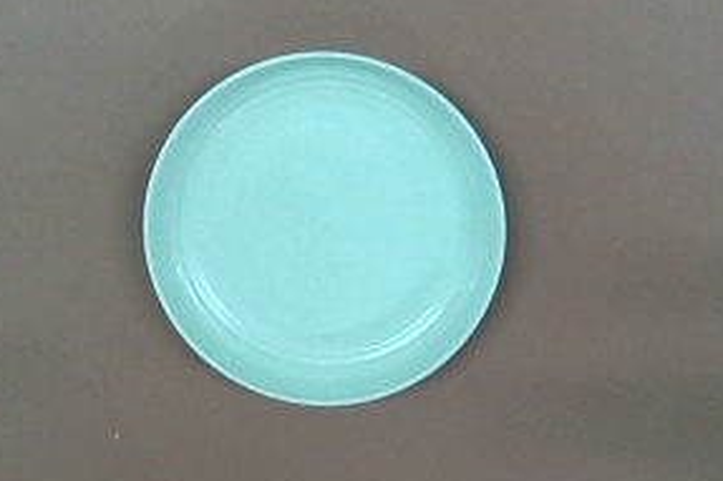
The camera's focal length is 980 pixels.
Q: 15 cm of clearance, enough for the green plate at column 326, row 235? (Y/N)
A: N
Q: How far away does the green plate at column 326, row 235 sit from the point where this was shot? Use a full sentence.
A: The estimated depth of the green plate at column 326, row 235 from the camera is 55.6 cm.
